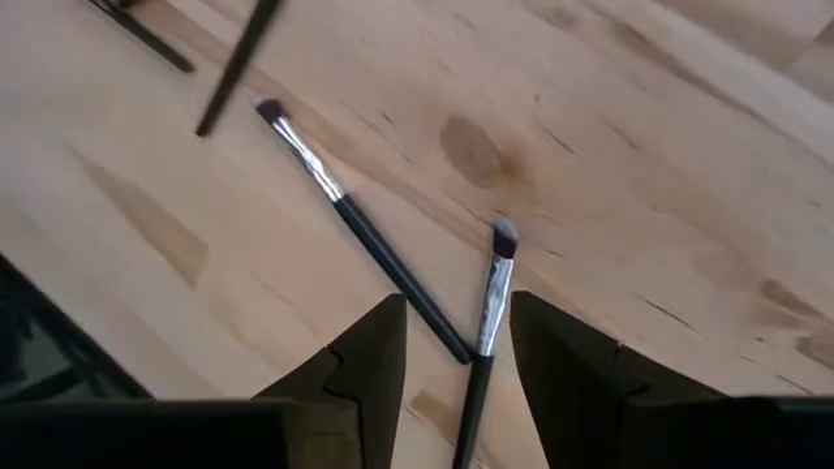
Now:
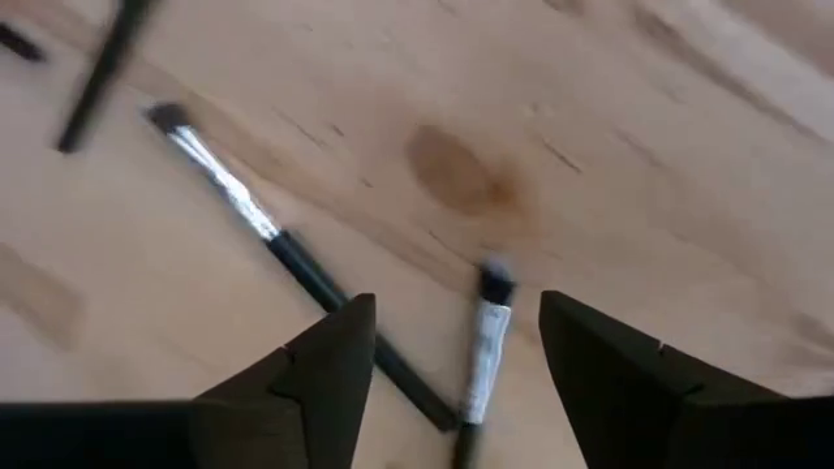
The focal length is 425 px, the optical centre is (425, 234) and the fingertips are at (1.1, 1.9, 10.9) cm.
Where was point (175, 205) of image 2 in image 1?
[272, 176]
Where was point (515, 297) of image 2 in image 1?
[520, 252]
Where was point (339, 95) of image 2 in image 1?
[391, 92]
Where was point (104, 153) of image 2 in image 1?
[228, 139]
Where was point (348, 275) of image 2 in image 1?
[392, 231]
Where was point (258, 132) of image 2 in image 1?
[333, 121]
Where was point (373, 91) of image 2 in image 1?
[416, 89]
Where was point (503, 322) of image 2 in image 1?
[508, 273]
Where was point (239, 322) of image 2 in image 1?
[313, 268]
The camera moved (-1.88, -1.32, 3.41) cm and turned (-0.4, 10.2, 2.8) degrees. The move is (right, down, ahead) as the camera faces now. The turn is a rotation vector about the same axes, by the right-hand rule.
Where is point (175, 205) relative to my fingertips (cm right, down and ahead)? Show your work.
In image 1: (272, 176)
Lens distortion: small
Corrected for the turn = (272, 176) rotated by (0.4, -10.2, -2.8) degrees = (176, 178)
Shift in y = 178 - 205 = -27 px
Pixels from centre = 178 - 234 = -56 px
Depth = (focal length * move down - pixels from centre * move ahead) / shift = (425 * (-1.32) - (-56) * 3.41) / (-27) = (-561 - (-190.96)) / (-27) = -370.04 / (-27) = 13.7 cm
Right of the camera = (x - centre x) * depth / focal length = (175 - 425) * 13.7 / 425 = -8.1 cm
Down from the camera = (y - centre y) * depth / focal length = (205 - 234) * 13.7 / 425 = -0.9 cm
Offset = (right, down, depth) - fingertips = (-8.1, -0.9, 13.7) - (1.1, 1.9, 10.9) = (-9.2, -2.8, 2.8) cm
Would the fingertips close on that exact spot? no
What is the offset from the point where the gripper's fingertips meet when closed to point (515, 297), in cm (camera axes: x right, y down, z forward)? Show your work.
In image 1: (520, 252)
Lens distortion: small
Corrected for the turn = (520, 252) rotated by (0.4, -10.2, -2.8) degrees = (443, 246)
Shift in x = 443 - 515 = -72 px
Pixels from centre = 443 - 425 = 18 px
Depth = (focal length * move right - pixels from centre * move ahead) / shift = (425 * (-1.88) - 18 * 3.41) / (-72) = (-799 - 61.38) / (-72) = -860.38 / (-72) = 11.9 cm
Right of the camera = (x - centre x) * depth / focal length = (515 - 425) * 11.9 / 425 = 2.5 cm
Down from the camera = (y - centre y) * depth / focal length = (297 - 234) * 11.9 / 425 = 1.8 cm
Offset = (right, down, depth) - fingertips = (2.5, 1.8, 11.9) - (1.1, 1.9, 10.9) = (1.4, -0.1, 1.0) cm
Would the fingertips close on that exact spot? maybe
